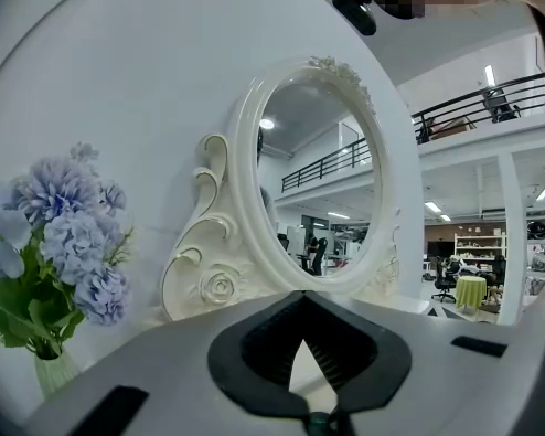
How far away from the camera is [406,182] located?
23.54 inches

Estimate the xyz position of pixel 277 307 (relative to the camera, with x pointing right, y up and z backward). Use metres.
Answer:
(0.002, -0.048, -0.085)

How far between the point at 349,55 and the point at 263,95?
0.483 metres

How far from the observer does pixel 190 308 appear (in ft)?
0.736

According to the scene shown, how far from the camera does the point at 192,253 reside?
0.243 meters

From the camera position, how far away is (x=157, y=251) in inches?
8.89

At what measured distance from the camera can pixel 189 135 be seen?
0.777ft

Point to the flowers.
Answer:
(53,245)

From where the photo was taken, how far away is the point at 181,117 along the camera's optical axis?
229 mm

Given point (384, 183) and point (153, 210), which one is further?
point (384, 183)

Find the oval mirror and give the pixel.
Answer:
[318, 195]

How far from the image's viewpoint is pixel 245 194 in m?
0.271

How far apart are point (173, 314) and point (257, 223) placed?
0.625 feet

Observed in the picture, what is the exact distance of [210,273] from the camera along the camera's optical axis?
24.6cm

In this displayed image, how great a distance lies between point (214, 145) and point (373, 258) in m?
0.494

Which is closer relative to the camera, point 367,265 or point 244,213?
point 244,213

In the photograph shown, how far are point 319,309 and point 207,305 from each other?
0.666ft

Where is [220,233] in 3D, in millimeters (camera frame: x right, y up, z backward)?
(-83, -25, -264)

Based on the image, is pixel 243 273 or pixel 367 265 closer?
pixel 243 273
